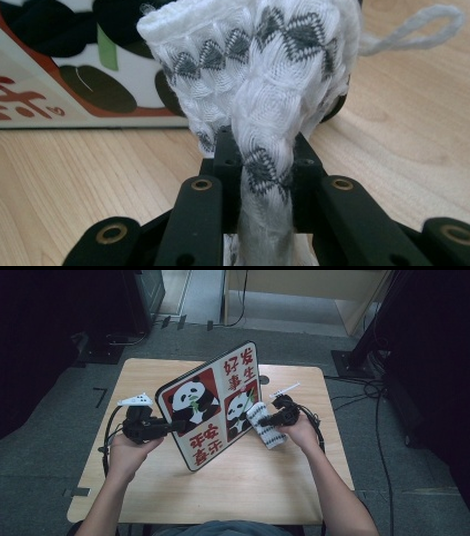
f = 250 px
is pixel (130, 214) behind the cloth at (264, 81) depth-wise
Reply YES or NO.

YES

Quick one: depth of pixel (439, 207), in inches?

4.7

Compared to pixel (210, 39), how much farther from the lens is pixel (414, 52), in inches?

2.2

Assess if pixel (33, 171) is at a larger distance from the camera than pixel (30, 91). Reply YES or NO.

YES

